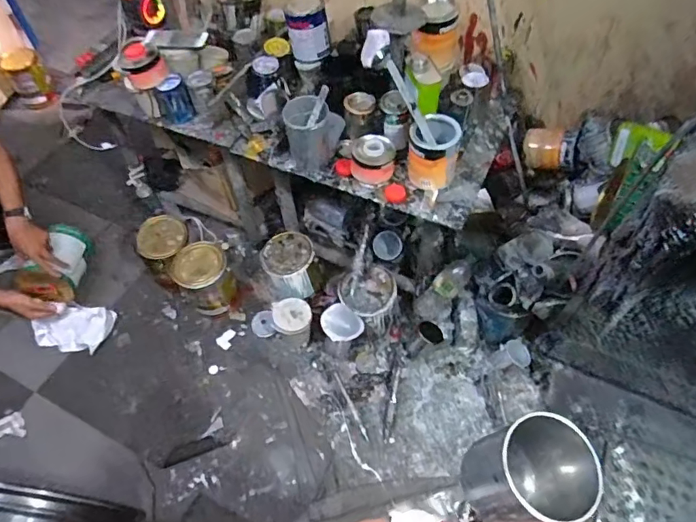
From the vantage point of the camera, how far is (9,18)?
7.254ft

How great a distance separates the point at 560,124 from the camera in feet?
4.250

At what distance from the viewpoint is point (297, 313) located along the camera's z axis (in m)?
1.440

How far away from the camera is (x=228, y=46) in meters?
1.338

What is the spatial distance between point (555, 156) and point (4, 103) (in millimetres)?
2320

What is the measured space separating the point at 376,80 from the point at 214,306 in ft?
2.710

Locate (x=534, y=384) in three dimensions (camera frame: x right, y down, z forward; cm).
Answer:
(53.9, 35.9, 140.8)

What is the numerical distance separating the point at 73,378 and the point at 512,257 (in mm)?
1330

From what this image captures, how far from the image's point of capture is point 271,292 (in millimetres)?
1602

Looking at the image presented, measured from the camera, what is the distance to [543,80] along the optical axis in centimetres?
124.3

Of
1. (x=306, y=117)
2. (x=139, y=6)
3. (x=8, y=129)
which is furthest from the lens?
(x=8, y=129)

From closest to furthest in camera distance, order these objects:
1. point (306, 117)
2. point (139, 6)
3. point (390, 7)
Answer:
point (390, 7) < point (306, 117) < point (139, 6)

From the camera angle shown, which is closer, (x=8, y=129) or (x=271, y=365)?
(x=271, y=365)

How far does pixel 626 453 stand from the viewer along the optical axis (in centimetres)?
128.9

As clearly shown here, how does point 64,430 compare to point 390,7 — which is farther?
point 64,430

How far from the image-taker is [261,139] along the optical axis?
123.4cm

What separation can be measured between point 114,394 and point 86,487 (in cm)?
26.4

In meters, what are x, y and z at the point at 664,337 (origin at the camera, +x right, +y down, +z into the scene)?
(0.711, 0.171, 1.091)

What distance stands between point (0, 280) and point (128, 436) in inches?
33.29

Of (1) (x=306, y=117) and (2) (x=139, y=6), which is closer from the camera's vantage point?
(1) (x=306, y=117)

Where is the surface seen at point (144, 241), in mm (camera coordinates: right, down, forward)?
(-621, -61, 1482)

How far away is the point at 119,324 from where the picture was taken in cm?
154.4

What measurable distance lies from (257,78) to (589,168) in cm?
88.6
